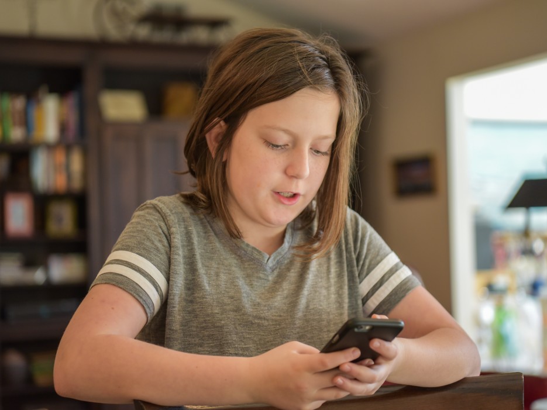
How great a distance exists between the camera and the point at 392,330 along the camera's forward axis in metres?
0.75

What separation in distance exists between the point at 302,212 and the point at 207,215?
0.19m

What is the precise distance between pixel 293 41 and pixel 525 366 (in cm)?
441

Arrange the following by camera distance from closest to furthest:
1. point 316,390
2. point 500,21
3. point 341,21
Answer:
point 316,390, point 500,21, point 341,21

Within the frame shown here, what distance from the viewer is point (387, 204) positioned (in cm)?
518

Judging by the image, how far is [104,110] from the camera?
4.60 metres

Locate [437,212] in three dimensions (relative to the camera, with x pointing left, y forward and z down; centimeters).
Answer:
(-112, 467, 5)

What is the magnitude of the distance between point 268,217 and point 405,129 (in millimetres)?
4030

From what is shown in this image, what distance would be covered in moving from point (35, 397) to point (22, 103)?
1.94 metres

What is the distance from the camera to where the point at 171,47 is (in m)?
4.75

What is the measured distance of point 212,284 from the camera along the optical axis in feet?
3.61

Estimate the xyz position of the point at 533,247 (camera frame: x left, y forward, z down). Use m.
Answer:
(-2.28, 5.99, 0.37)

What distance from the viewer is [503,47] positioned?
406 centimetres

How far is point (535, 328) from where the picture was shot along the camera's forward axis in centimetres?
494

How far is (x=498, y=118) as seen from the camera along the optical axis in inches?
266

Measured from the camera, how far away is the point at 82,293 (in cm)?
475

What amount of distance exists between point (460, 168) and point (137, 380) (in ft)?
13.2

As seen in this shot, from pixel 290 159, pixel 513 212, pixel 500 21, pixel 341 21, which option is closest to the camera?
pixel 290 159

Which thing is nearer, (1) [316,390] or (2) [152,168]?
(1) [316,390]

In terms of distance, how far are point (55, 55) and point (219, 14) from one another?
145 centimetres

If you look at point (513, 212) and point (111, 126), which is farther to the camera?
point (513, 212)

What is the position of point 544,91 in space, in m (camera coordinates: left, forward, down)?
(-2.69, 6.77, -1.12)
